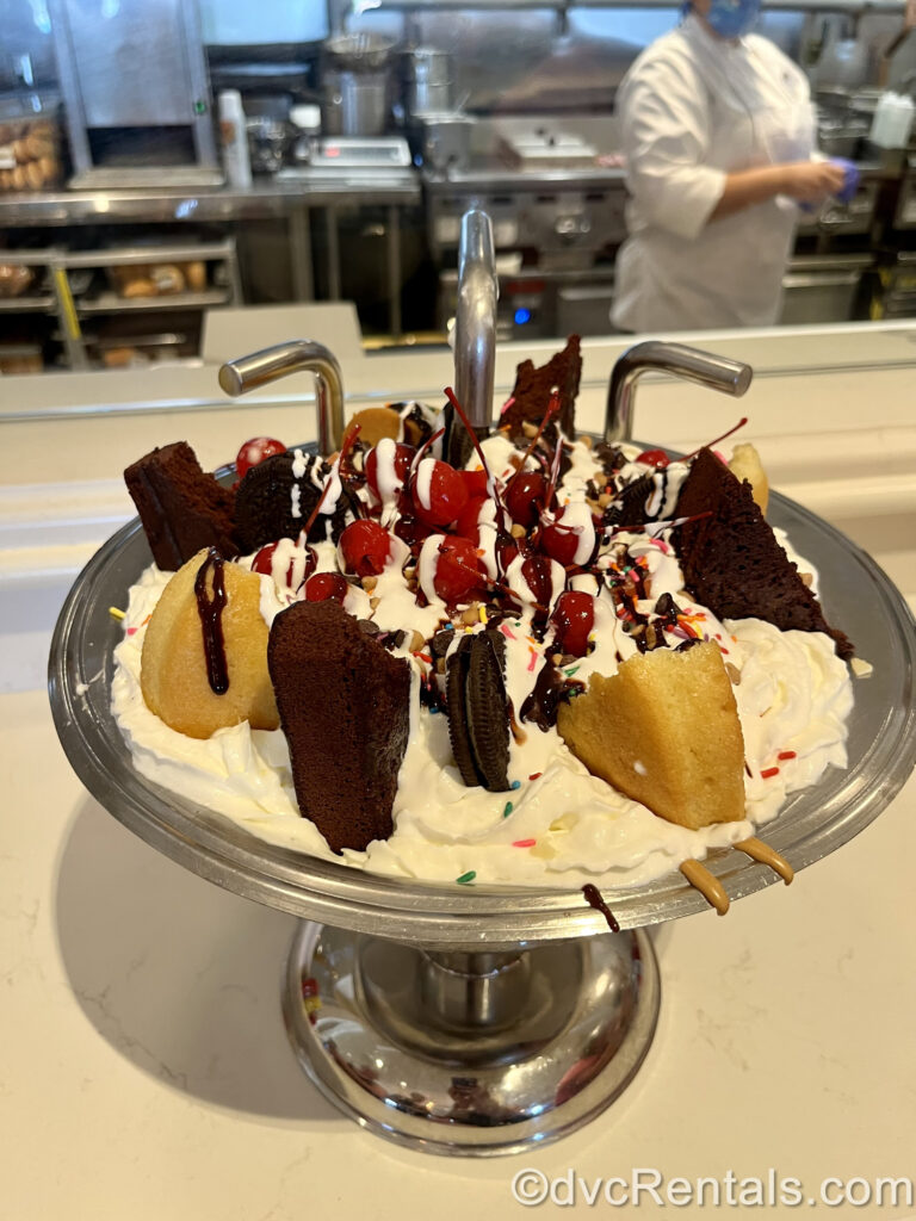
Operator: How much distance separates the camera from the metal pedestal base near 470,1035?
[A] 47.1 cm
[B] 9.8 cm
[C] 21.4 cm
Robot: A
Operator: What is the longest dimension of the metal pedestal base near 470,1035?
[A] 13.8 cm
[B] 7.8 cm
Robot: A
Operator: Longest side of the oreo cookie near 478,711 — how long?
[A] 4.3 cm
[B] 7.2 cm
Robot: A
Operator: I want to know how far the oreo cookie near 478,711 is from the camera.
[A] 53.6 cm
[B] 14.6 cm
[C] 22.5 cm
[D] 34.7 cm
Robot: D
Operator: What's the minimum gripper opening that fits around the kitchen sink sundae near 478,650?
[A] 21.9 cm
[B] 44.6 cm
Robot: A
